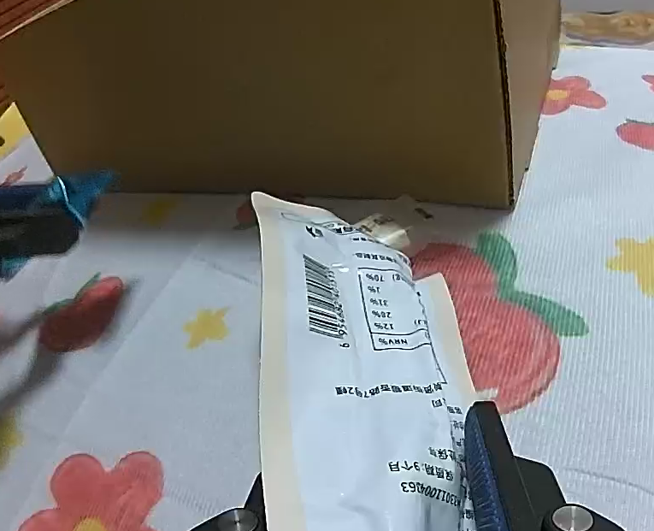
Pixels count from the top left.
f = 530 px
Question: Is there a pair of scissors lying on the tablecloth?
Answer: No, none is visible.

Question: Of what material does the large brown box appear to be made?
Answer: Corrugated cardboard.

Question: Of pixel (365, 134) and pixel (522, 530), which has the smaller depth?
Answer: Pixel (522, 530) sits closer.

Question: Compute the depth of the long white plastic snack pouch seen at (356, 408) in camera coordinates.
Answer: Its depth is about 102mm.

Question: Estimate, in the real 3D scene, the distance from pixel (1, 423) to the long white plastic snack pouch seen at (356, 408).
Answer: Just about 177mm.

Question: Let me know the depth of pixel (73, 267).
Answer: I'd estimate 264mm.

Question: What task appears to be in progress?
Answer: A gripper appears to be handling a packet on a patterned tablecloth.

